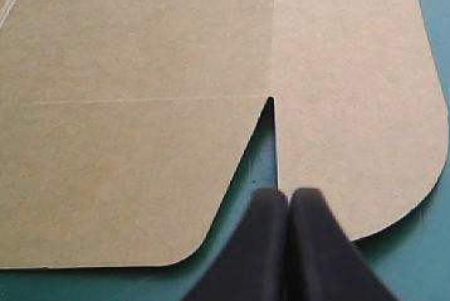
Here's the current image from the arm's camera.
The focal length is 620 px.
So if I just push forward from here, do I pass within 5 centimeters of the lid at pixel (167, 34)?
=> No.
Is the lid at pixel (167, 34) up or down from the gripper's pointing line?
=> Down.
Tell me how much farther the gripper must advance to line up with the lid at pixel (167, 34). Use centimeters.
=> 27.7 centimeters.
